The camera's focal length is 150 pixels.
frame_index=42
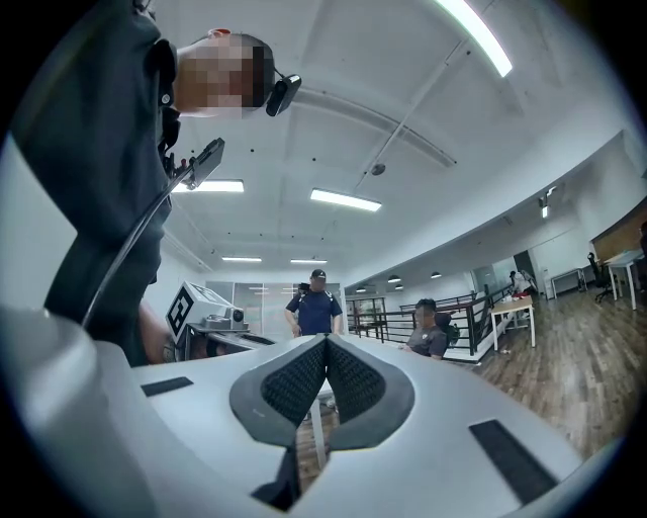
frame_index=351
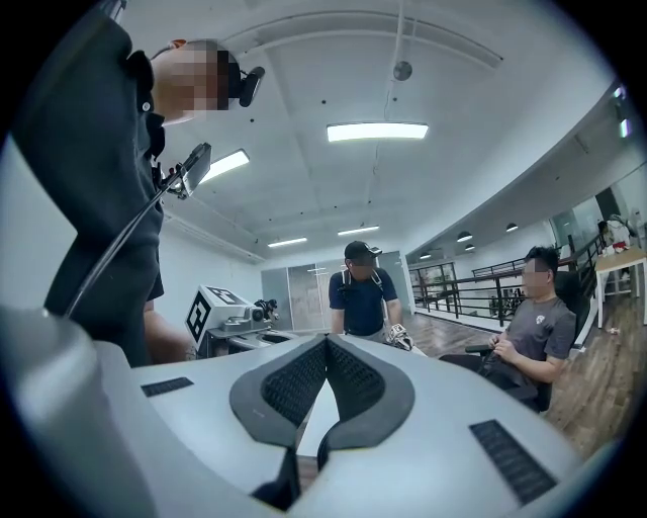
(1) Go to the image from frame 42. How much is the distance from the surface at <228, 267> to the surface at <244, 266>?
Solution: 0.57 m
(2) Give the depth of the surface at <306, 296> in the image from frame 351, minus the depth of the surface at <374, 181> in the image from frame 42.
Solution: 2.23 m
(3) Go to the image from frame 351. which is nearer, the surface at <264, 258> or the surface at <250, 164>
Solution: the surface at <250, 164>
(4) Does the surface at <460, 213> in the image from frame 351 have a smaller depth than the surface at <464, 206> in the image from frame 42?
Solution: no
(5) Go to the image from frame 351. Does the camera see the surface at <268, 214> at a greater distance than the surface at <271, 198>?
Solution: yes
